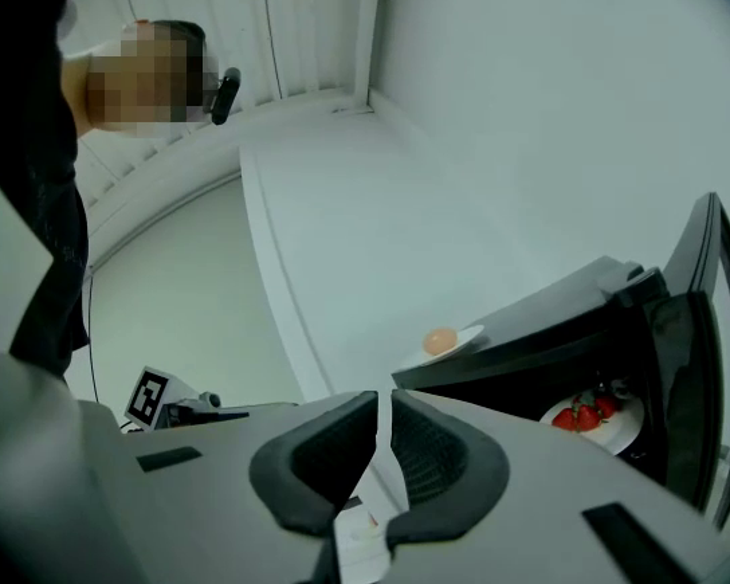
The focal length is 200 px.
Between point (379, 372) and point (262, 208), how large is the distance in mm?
953

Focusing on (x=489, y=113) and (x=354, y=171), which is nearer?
(x=489, y=113)

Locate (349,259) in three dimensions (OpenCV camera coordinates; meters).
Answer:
(-0.067, -0.137, 0.862)

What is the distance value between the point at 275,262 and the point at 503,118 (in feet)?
3.623

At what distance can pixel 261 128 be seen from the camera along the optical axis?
1.202 metres

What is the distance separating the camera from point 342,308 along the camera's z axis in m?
0.797

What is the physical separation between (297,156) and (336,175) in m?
0.324

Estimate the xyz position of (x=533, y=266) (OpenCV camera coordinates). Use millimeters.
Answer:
(706, -111, 685)

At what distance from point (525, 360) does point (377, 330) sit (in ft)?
2.025

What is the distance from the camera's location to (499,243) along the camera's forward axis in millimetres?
807

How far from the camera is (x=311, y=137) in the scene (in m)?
1.157

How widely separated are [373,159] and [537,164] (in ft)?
2.829

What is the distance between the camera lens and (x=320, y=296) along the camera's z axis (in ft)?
2.670

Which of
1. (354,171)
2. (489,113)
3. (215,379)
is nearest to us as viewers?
(489,113)

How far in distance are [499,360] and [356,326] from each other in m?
0.615

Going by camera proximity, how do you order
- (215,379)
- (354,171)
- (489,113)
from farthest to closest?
(354,171), (215,379), (489,113)

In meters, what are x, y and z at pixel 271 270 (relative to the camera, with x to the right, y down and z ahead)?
(-0.401, -0.092, 0.843)

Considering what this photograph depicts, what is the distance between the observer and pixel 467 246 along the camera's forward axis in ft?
2.872

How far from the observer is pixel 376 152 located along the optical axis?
1.094 metres

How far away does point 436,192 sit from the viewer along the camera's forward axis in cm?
98.3

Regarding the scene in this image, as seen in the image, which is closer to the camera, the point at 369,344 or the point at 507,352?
the point at 507,352

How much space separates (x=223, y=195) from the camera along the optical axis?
1188mm

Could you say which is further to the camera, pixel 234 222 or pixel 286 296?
pixel 234 222
